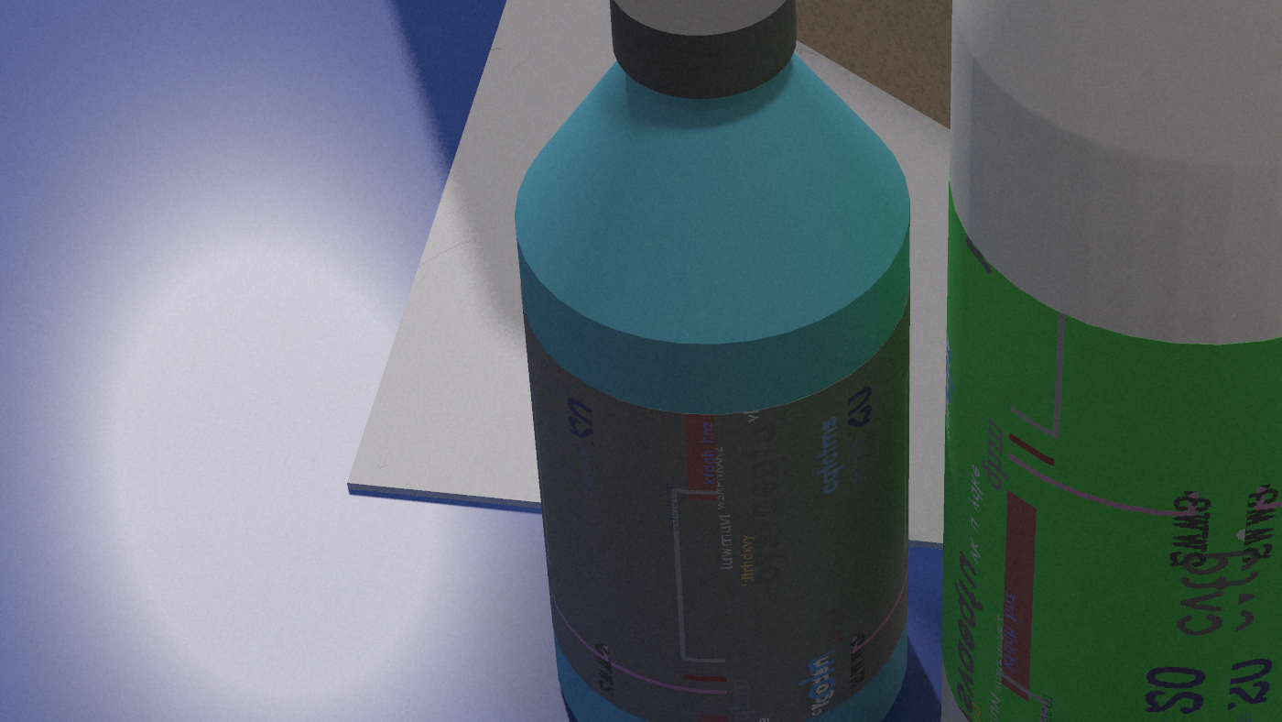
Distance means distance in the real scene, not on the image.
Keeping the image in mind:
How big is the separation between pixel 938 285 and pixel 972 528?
0.175m

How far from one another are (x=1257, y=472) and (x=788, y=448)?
8.9 cm

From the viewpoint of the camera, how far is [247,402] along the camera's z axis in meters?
0.761

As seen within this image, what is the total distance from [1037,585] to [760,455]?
0.054 meters

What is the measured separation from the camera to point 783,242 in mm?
600

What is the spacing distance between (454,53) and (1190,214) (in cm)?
33.8

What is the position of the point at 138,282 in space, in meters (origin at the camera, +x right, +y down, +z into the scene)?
(-0.107, -0.017, 0.789)

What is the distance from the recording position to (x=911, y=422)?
2.445 ft

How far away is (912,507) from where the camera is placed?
0.728 meters

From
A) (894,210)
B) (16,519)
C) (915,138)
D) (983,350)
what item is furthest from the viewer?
(915,138)

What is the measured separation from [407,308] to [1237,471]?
256 mm

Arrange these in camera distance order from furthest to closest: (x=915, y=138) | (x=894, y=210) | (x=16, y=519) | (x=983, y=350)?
1. (x=915, y=138)
2. (x=16, y=519)
3. (x=894, y=210)
4. (x=983, y=350)

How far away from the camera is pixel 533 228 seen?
2.025 ft

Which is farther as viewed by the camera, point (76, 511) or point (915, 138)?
point (915, 138)

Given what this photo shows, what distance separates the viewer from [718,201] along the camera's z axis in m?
0.596

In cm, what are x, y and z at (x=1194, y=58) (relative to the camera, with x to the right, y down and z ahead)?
(7.7, -4.2, 51.5)

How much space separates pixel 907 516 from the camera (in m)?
0.669

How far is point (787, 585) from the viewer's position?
0.644 meters

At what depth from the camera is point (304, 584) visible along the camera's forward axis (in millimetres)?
723

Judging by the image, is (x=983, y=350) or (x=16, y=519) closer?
(x=983, y=350)

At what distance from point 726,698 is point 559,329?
0.086 metres

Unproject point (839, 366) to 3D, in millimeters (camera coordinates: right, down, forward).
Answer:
(33, 1, 614)
